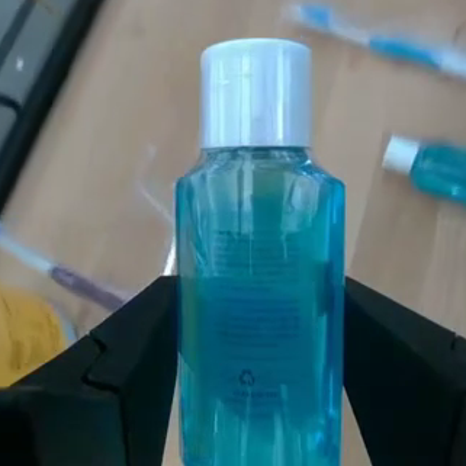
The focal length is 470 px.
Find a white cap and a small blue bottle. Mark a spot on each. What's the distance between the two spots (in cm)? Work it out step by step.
White cap: pixel (254, 68), depth ≈ 9.2 cm
Small blue bottle: pixel (260, 201), depth ≈ 9.2 cm
Difference in the image plane ≈ 2.6 cm
Depth difference = 9.2 - 9.2 = 0.0 cm
Distance = √(difference in the image plane² + depth difference²) = √(2.6² + 0.0²) = 2.6 cm
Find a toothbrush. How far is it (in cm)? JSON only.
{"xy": [458, 63], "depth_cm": 35.1}
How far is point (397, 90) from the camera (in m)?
0.360
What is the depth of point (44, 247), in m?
0.393
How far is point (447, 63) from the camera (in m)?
0.353
